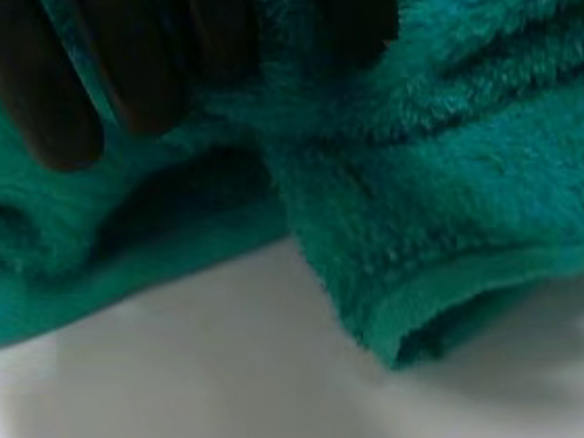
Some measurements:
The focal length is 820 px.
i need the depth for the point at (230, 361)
Maybe 0.164 meters.
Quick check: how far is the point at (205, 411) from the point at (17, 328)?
Approximately 0.054 meters.
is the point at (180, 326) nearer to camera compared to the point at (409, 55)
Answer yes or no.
No
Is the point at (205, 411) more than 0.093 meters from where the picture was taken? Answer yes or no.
Yes
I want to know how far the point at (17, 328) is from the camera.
Its depth is about 0.184 meters.
